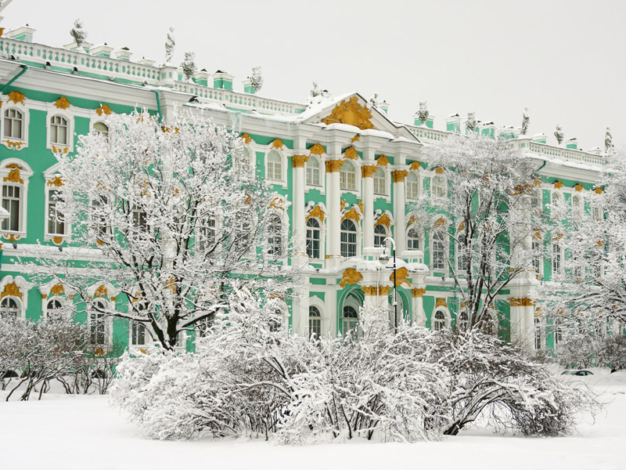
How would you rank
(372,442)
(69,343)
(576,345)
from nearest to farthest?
1. (372,442)
2. (69,343)
3. (576,345)

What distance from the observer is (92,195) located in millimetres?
27875

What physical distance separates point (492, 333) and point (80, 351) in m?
12.4

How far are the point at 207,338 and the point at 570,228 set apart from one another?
92.0 ft

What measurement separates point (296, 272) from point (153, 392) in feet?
50.6

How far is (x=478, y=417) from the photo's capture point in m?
19.6

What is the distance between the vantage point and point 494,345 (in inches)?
721

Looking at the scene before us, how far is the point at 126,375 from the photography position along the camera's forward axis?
1814 centimetres

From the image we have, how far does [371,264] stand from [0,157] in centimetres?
1633

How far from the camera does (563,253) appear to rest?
51624 mm

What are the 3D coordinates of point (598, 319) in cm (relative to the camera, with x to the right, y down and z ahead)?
(1142, 337, 3616)

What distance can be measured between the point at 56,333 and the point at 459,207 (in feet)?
73.3

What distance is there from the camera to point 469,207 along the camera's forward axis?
42.5 meters

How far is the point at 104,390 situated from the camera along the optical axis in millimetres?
28184

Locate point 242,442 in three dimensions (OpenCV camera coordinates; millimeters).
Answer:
(-1218, 3615, 15780)

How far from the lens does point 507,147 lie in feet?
145

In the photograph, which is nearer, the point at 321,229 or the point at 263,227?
the point at 263,227

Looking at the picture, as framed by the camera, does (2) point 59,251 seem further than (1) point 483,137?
No

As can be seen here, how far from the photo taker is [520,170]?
4342 cm

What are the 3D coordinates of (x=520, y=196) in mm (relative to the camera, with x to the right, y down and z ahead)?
(9996, -1864, 43484)

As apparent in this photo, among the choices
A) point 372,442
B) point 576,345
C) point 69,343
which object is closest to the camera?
point 372,442

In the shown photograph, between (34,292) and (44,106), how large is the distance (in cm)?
709

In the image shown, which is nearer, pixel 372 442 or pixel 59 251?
pixel 372 442
